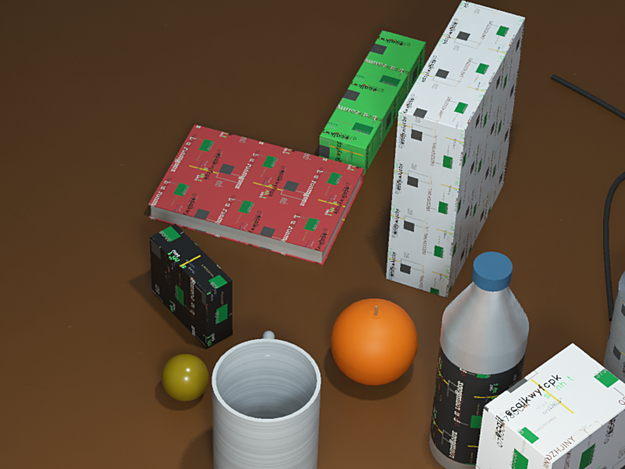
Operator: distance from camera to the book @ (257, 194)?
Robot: 1.9 metres.
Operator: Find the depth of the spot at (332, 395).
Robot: 1.7 metres.
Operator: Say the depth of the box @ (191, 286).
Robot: 1.7 metres.
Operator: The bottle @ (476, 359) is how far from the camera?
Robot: 1.6 metres.
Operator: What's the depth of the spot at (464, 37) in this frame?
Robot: 1.8 metres.
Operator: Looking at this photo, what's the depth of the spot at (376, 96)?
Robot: 2.0 metres.
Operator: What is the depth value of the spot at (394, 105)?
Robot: 2.0 metres.
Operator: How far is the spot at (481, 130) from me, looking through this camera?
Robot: 1.7 metres.
